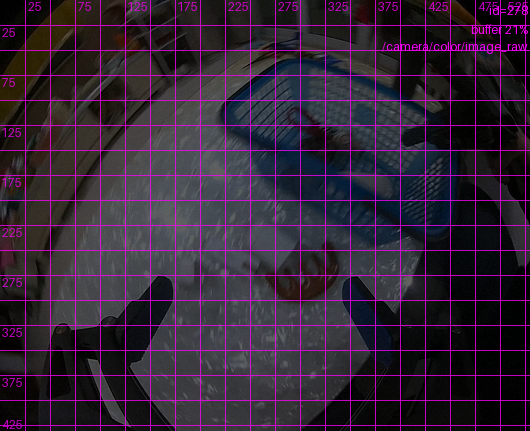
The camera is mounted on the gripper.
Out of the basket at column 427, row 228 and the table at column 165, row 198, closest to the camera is the basket.
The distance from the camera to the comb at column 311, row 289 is 0.236 metres.
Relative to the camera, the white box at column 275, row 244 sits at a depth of 0.247 metres.
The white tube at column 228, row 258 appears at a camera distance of 0.266 metres.
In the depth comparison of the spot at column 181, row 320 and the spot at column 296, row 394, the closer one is the spot at column 296, row 394.
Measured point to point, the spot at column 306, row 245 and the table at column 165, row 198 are 0.250 metres apart.
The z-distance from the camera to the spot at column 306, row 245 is 0.270 metres.
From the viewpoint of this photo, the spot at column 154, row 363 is 0.248 metres away.
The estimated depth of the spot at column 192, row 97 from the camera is 0.422 metres.
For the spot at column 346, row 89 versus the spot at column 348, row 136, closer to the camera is the spot at column 346, row 89.
